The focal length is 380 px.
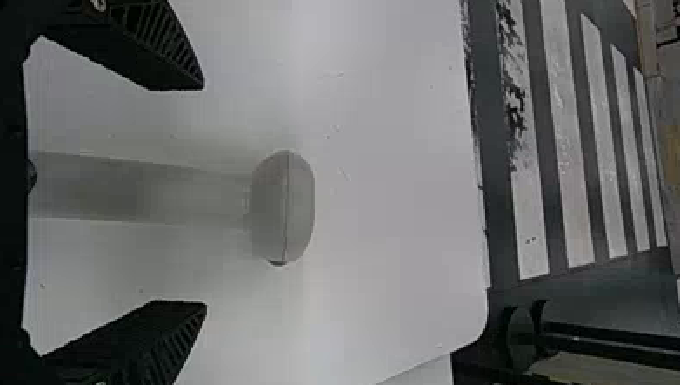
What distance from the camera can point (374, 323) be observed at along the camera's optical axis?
0.33m

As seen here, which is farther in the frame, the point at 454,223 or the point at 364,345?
the point at 454,223

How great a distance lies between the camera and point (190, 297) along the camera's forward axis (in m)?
0.23

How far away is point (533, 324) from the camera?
202.8 cm

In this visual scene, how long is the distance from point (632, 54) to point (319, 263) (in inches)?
236.21

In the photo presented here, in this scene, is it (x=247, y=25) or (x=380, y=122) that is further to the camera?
(x=380, y=122)

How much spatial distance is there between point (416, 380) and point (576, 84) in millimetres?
3504

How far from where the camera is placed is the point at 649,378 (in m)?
1.69

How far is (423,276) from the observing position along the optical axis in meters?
0.38

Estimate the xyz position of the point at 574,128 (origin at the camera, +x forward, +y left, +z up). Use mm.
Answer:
(2962, -1863, 511)

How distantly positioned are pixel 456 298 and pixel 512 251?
1.86 m

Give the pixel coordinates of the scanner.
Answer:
[284, 208]

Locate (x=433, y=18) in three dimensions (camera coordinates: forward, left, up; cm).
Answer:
(44.6, -11.1, 20.7)

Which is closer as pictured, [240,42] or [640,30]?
[240,42]

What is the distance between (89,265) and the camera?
20.2 centimetres

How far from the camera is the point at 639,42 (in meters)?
4.93

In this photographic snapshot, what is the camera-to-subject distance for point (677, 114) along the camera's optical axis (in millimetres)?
5502

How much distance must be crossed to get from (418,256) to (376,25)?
23.6cm
